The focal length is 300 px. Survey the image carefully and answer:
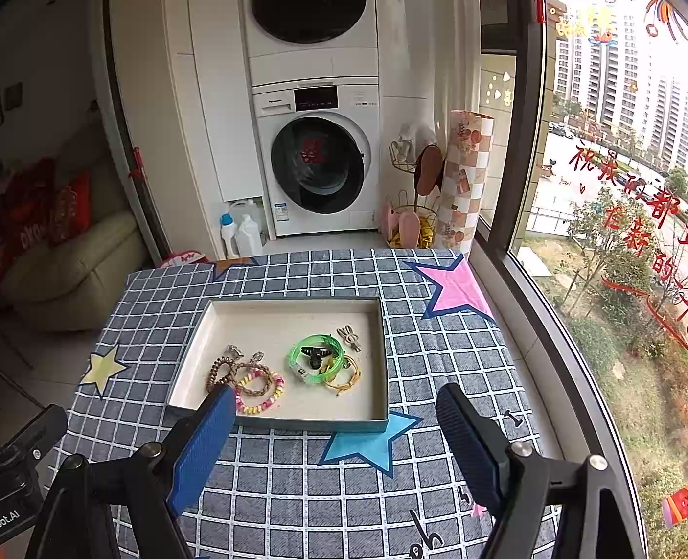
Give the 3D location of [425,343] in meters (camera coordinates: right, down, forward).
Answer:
(0.124, 0.096, 0.437)

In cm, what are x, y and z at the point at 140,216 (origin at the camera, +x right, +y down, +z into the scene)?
(-99.3, -33.5, 121.3)

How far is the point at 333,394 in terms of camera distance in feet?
1.24

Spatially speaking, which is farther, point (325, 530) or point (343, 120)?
point (343, 120)

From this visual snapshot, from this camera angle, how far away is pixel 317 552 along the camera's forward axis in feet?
0.72

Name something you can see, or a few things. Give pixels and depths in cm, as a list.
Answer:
- tray [294,317]: 48.9 cm

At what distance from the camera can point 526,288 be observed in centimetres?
109.3

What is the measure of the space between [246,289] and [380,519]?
1.487ft

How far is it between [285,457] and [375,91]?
1453mm

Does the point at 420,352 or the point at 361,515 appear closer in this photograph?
the point at 361,515

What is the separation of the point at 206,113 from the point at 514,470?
163.9 cm

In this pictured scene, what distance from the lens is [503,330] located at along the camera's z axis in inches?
47.76

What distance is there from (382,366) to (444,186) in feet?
3.10

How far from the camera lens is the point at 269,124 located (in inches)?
50.86

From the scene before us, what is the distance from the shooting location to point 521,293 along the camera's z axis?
3.572 feet

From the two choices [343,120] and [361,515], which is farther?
[343,120]

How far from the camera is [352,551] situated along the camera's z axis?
0.720ft

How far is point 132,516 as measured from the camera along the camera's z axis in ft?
0.13
